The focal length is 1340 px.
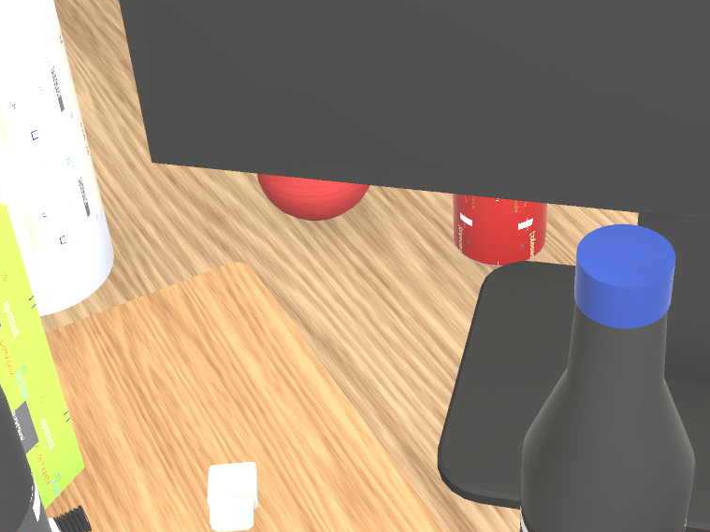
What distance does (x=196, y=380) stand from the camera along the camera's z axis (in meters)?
0.709

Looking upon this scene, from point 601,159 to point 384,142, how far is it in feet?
0.318

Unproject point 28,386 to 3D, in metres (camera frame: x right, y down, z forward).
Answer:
(-0.148, 0.055, 0.608)

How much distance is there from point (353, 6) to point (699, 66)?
0.145 m

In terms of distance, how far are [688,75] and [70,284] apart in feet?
1.211

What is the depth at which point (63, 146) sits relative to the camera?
0.706 metres

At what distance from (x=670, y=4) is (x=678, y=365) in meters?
0.209

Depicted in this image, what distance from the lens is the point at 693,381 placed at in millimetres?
672

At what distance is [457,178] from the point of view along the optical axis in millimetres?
613

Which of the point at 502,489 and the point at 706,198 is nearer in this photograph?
the point at 706,198

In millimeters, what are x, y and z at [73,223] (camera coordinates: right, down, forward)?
(-153, -23, 733)

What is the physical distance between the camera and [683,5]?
528 mm

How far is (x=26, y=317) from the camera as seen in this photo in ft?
1.942

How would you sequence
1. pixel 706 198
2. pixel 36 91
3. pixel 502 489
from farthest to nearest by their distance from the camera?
pixel 36 91 > pixel 502 489 > pixel 706 198

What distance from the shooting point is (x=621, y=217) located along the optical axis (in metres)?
0.788

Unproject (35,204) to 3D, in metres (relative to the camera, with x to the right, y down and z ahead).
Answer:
(-0.169, -0.033, 0.709)

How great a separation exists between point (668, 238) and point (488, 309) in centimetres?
13.2

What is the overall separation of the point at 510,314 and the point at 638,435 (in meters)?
0.280

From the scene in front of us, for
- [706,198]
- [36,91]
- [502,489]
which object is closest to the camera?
[706,198]

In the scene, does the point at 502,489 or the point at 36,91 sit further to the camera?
the point at 36,91

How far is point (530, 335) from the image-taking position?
70.5 cm

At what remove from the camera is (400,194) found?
818 millimetres
